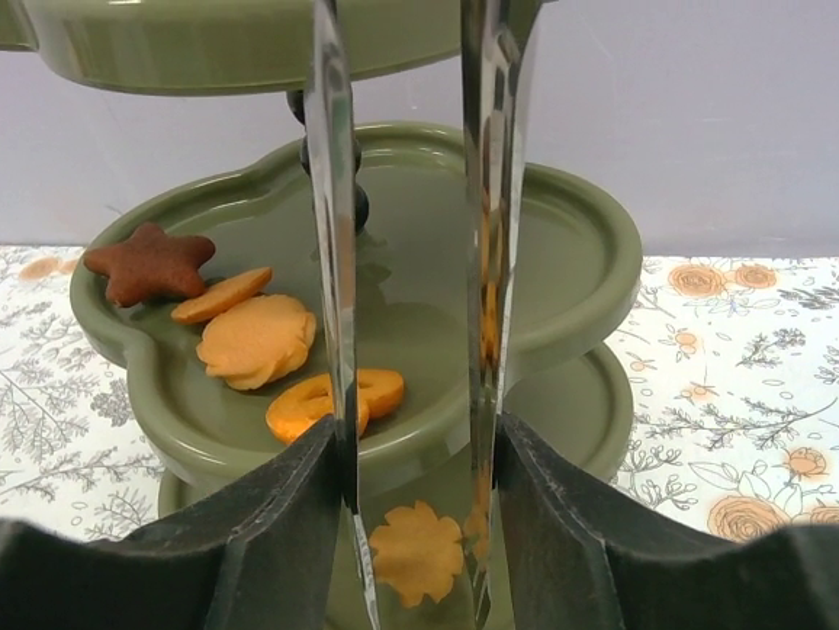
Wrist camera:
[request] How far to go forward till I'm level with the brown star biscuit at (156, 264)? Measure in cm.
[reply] 9.8 cm more.
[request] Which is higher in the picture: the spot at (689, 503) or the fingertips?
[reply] In the picture, the fingertips appear higher than the spot at (689, 503).
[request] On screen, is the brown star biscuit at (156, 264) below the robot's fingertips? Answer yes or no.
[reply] No.
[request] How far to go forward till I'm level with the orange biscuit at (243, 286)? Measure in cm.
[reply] 7.9 cm more.
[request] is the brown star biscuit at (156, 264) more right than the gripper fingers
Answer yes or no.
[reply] no
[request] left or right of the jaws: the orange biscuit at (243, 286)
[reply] I'd say left.
